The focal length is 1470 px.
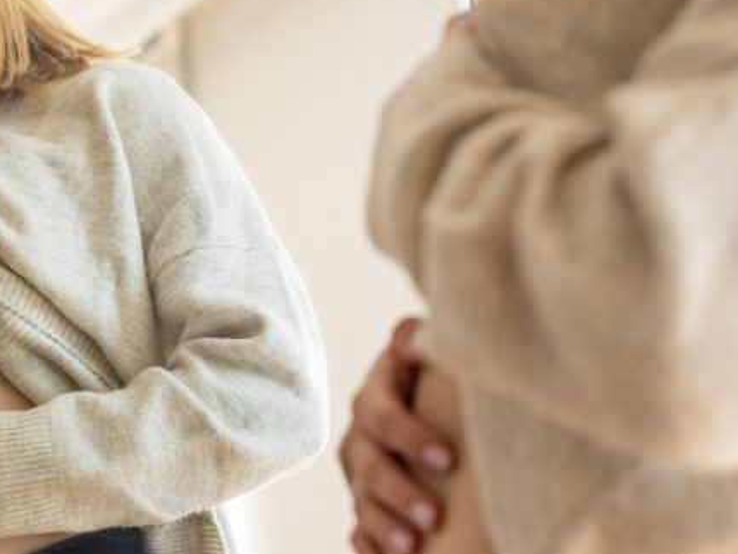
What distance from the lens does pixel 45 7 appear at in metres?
1.03

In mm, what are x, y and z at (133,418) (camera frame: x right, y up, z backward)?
(-150, -90, -928)

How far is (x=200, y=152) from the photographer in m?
1.01

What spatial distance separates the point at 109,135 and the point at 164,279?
11 cm

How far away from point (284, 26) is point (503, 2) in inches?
21.2

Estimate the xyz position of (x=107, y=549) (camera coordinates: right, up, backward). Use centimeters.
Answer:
(-17, -18, -94)

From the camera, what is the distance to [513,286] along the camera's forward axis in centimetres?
44

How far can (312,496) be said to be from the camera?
996 millimetres

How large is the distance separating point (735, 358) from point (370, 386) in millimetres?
230

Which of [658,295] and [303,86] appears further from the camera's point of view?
[303,86]

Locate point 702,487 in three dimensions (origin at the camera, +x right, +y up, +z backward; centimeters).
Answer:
(10, -7, -45)

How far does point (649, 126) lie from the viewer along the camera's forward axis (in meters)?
0.40

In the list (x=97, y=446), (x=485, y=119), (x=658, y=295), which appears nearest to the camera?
(x=658, y=295)

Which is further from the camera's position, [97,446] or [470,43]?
[97,446]

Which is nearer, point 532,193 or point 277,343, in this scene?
point 532,193

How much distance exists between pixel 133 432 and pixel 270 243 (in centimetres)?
17

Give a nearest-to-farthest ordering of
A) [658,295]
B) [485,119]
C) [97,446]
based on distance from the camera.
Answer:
[658,295] < [485,119] < [97,446]

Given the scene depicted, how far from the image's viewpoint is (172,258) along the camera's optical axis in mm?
967

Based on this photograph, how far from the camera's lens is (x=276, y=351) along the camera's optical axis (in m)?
0.97

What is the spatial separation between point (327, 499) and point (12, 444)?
0.71ft

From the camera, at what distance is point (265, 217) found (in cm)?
102

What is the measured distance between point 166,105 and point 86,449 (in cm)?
25

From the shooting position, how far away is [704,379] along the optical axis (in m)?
0.39
